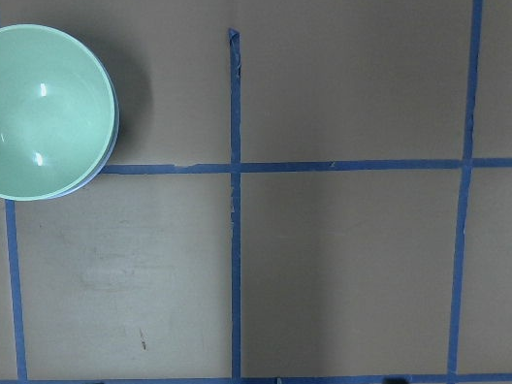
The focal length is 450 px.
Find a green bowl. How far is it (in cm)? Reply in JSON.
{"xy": [29, 107], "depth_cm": 44.7}
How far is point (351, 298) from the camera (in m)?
0.485
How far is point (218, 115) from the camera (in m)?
0.458
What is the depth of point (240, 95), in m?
0.455
